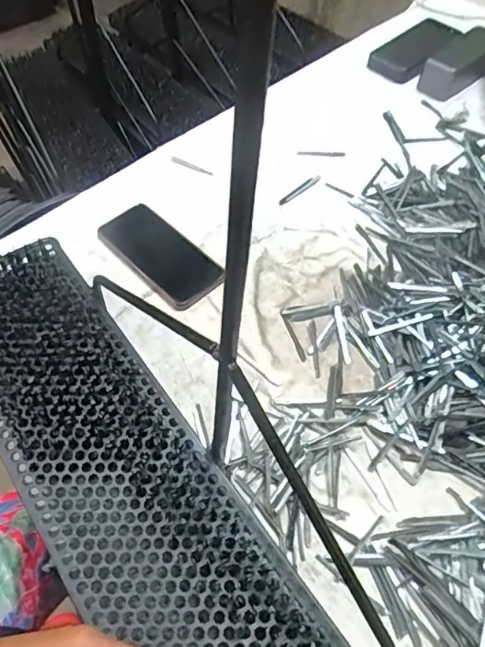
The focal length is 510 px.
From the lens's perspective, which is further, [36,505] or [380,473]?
[380,473]

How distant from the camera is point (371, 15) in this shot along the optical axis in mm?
1246

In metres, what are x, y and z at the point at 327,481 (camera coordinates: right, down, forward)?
(0.076, 0.146, 0.478)

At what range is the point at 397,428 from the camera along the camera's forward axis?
501 millimetres

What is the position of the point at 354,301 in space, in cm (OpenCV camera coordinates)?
(12.5, -2.3, 59.6)

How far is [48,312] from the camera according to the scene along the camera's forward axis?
476mm

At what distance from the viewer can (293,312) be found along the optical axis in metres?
0.588

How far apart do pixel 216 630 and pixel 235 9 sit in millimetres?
1360

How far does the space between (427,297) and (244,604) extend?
1.270 ft

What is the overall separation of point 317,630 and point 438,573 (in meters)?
0.139

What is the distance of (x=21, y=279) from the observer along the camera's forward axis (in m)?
0.494

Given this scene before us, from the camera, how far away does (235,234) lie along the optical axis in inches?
8.62

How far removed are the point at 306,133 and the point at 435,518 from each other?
1.802 feet

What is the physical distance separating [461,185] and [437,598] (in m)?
0.513

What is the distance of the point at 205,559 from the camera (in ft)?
1.213

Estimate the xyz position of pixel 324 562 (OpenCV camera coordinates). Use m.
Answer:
(0.069, 0.204, 0.438)

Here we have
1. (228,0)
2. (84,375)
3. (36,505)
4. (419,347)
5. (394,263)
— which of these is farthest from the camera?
(228,0)

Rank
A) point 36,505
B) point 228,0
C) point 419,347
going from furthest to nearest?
point 228,0 > point 419,347 > point 36,505

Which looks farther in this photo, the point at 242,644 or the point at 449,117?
the point at 449,117

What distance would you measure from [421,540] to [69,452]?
308 millimetres

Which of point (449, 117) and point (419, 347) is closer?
point (419, 347)

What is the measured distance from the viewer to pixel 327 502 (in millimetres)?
465

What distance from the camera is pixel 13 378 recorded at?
1.420 ft
